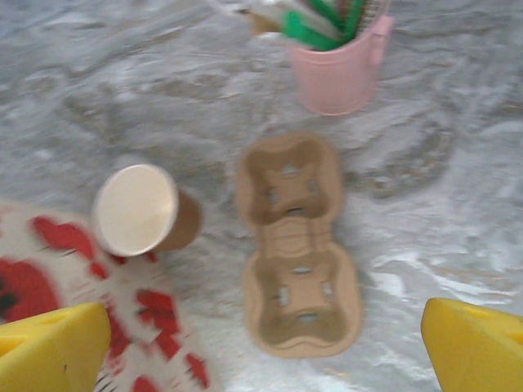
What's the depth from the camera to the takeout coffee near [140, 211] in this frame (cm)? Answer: Approximately 36.1cm.
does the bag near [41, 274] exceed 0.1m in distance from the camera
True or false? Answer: True.
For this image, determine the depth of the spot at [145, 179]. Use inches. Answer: It's about 12.8in away.
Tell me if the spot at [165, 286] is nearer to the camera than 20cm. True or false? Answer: False.
